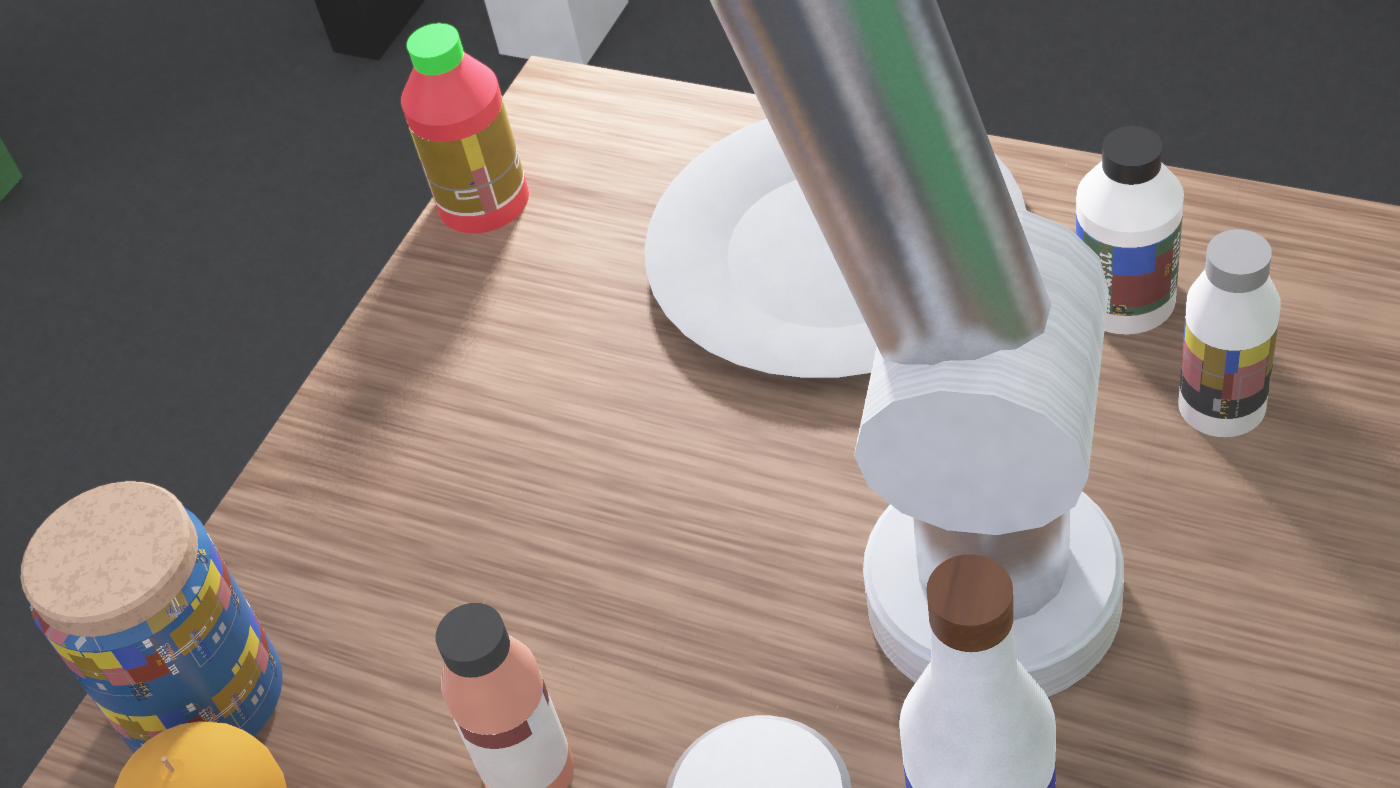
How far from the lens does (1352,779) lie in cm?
82.9

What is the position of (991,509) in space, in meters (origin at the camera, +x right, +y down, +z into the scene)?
(0.122, 0.048, 0.773)

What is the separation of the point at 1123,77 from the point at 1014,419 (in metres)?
1.904

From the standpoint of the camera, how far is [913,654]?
86.8 centimetres

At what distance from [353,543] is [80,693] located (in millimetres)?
1249

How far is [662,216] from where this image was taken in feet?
3.622

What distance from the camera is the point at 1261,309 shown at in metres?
0.896

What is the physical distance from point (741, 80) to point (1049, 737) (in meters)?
2.010

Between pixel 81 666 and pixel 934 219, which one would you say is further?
pixel 81 666

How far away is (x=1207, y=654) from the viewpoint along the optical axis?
880mm

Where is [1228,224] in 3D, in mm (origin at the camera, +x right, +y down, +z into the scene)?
(301, -97, 1056)

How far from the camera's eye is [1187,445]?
0.960 m

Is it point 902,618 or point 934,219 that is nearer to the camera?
point 934,219

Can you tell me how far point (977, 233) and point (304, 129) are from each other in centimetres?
214.2

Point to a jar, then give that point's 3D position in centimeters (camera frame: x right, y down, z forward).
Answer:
(149, 614), at (-24.6, 9.9, 82.9)

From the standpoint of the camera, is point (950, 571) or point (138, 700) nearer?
point (950, 571)

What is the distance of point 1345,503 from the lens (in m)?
0.924

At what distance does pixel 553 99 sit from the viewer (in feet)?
3.977
